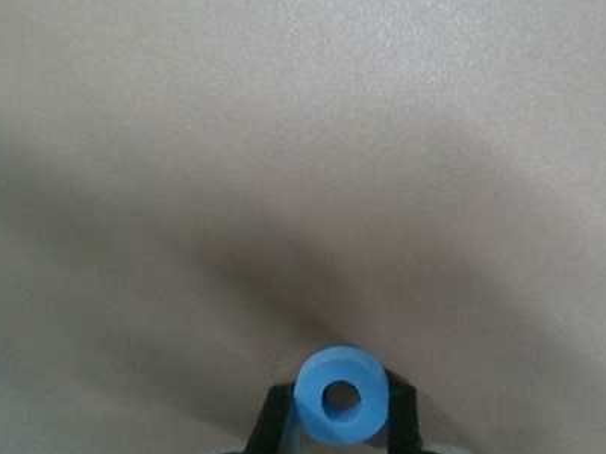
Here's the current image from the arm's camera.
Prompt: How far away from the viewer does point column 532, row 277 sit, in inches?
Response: 5.8 in

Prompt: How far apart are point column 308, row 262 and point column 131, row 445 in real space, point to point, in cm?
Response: 7.2 cm

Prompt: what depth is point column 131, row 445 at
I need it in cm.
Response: 17.0 cm

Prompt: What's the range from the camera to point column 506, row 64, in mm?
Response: 136 mm

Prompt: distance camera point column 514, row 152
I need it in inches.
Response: 5.5 in

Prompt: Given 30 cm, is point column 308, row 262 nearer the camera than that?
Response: yep

